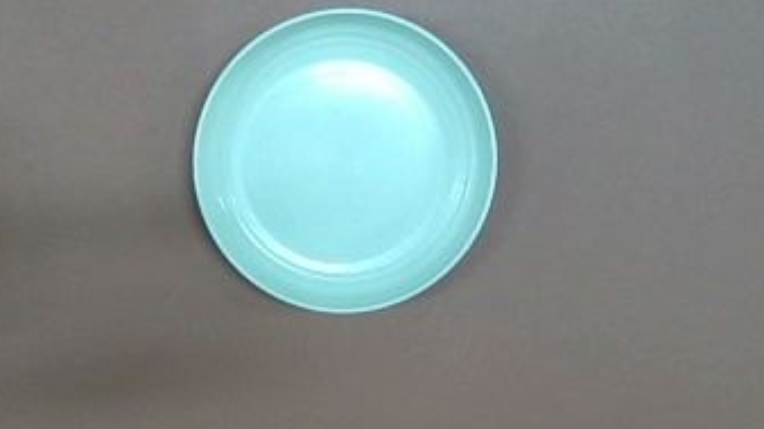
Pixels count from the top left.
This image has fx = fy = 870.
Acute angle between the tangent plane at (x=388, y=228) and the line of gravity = 89°
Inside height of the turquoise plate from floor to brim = 1.2 centimetres
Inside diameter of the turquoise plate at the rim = 18.5 centimetres
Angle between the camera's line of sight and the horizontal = 80°
